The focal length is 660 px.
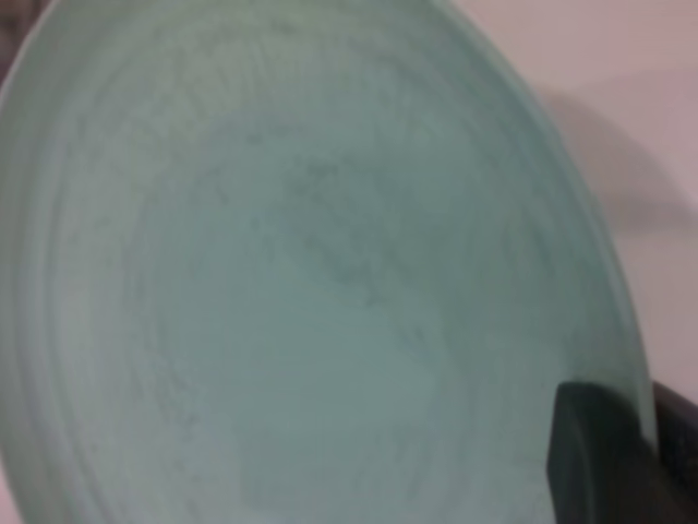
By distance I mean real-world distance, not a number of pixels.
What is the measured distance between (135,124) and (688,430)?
15.1 cm

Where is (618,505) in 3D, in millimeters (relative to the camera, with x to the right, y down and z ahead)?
(35, 31, 86)

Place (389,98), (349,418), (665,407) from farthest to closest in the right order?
(349,418) → (389,98) → (665,407)

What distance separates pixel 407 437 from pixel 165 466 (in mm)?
83

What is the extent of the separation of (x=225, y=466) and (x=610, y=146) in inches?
6.13

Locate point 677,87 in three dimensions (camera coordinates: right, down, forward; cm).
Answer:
(10.4, -5.6, 20.8)

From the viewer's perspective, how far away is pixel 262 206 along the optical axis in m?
0.17

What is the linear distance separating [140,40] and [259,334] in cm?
8.2

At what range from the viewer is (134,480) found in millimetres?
204

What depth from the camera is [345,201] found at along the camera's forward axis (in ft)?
0.50

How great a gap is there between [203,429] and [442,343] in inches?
3.20

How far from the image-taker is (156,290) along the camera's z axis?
0.19 metres

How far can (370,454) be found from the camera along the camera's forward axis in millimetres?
161

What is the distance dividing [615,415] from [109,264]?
14.9 centimetres

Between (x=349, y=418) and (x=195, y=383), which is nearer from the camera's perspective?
(x=349, y=418)

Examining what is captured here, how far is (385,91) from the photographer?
14.2 cm

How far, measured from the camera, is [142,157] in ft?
0.61

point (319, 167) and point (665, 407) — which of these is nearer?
point (665, 407)

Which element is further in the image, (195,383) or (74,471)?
(74,471)

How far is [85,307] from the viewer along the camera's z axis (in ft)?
0.69

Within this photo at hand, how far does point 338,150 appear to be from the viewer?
0.496 ft

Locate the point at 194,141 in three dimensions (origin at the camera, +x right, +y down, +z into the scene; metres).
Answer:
(-0.039, -0.033, 0.175)

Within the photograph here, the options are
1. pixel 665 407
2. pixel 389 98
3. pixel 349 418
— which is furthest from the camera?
pixel 349 418
